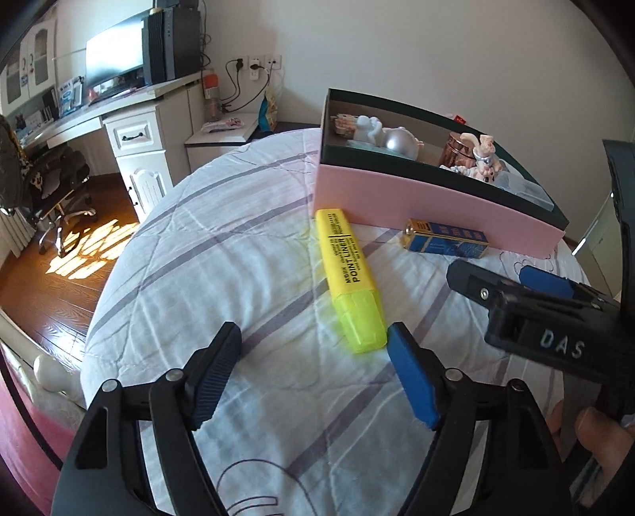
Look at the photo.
What is the distance between the camera and the small blue box located at (x=422, y=237)?
6.4 inches.
Say the depth of the yellow highlighter located at (x=356, y=300).
4.9 inches.
What's the grasp width for the yellow highlighter located at (x=356, y=300)?
1.0 inches.
